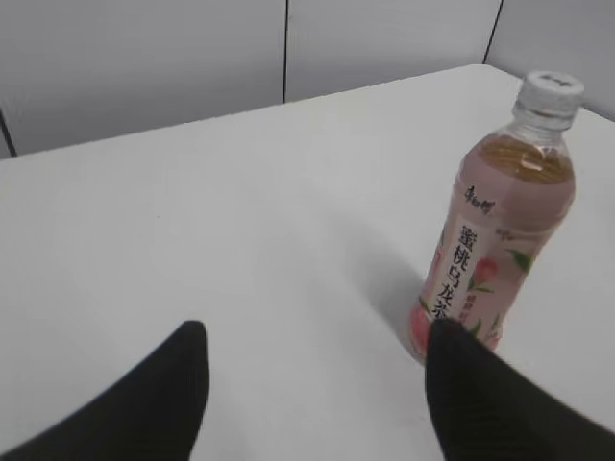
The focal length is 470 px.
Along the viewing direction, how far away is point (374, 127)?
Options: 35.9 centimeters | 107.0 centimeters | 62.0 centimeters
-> 62.0 centimeters
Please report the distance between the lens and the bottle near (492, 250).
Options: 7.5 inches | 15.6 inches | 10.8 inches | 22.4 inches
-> 10.8 inches
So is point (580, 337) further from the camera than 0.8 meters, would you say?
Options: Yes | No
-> No
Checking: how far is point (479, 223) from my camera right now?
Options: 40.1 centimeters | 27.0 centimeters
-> 27.0 centimeters
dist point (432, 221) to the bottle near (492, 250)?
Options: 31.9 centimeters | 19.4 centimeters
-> 19.4 centimeters
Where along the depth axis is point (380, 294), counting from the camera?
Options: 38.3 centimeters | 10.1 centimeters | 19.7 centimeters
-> 38.3 centimeters
